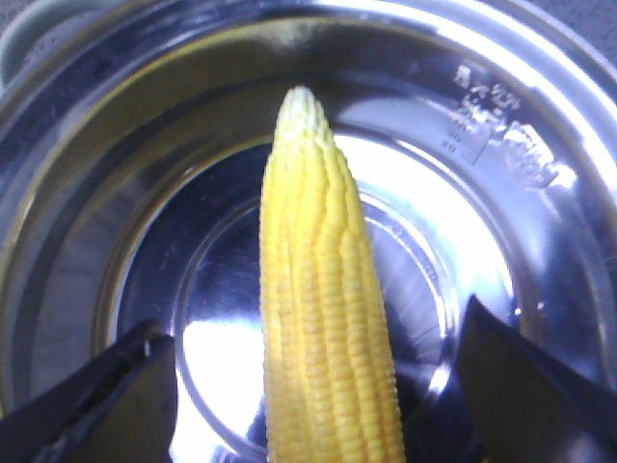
Query: Should the jaws be shifted right to match up with the pot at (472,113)? Reply YES or NO.
Result: YES.
Query: Work out how the tool tip must move in its own frame to touch the yellow corn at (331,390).
Result: Right 0.5 centimeters; down 2.7 centimeters; forward 1.9 centimeters.
Query: Report the distance the pot lies ahead of the fingertips along the gripper's heading.
Result: 9.7 centimeters.
